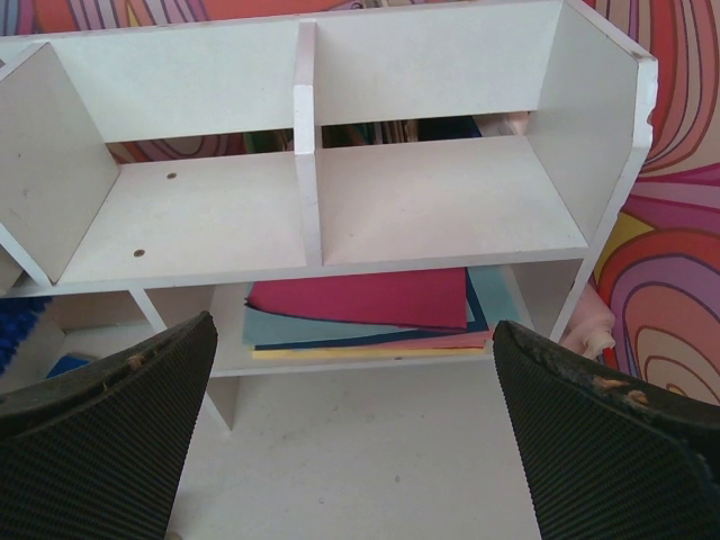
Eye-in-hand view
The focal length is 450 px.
[INFO] the bookshelf at pixel (428, 203) z distance from camera: 34 centimetres.
[INFO] the point at (118, 295) farther than the point at (542, 403) by: 51 centimetres.
[INFO] the point at (338, 297) to the bookshelf at pixel (428, 203) straight line: 13 centimetres.
[INFO] the point at (584, 417) depth (from camera): 9 centimetres.
[INFO] distance camera to the point at (476, 339): 39 centimetres.
[INFO] estimated depth of the point at (338, 297): 42 centimetres.
